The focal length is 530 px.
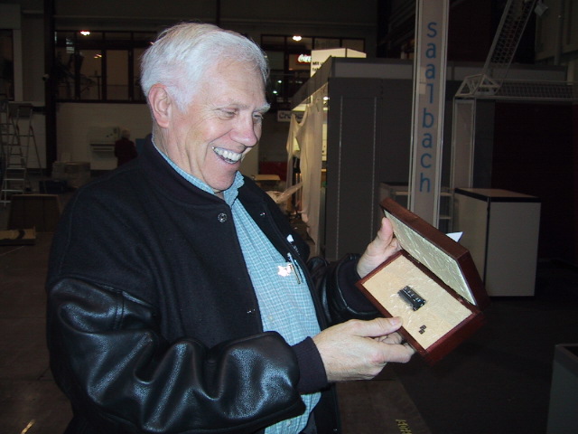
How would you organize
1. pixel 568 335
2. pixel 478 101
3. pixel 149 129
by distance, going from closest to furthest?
pixel 568 335
pixel 478 101
pixel 149 129

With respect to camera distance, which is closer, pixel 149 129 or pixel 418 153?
pixel 418 153

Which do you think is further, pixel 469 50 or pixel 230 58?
pixel 469 50

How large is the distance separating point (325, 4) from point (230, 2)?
2641 mm

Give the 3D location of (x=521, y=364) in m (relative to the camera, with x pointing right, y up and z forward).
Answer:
(1.49, -0.95, 3.38)

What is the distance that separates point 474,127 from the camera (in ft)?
18.1

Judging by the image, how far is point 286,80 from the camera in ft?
51.1

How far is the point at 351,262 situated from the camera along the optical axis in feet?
4.70

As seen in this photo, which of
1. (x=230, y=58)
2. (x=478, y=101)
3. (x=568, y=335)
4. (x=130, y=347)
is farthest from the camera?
(x=478, y=101)

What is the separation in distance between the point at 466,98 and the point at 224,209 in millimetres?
4662

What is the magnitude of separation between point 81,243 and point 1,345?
3221mm

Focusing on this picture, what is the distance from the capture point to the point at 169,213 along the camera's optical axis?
1.04 m

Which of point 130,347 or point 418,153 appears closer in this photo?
point 130,347

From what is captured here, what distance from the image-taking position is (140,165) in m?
1.11

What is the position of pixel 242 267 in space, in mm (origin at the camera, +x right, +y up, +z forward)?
(-93, -100, 1053)

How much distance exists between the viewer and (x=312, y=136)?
6398 mm

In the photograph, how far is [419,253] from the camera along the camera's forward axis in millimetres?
1212

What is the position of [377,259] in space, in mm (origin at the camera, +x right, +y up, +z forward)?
(228, -111, 1369)

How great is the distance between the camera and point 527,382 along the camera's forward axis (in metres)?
3.14

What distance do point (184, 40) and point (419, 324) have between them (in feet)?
2.47

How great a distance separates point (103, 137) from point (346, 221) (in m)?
10.8

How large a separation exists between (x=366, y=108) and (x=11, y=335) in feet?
13.3

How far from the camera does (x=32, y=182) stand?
46.0ft
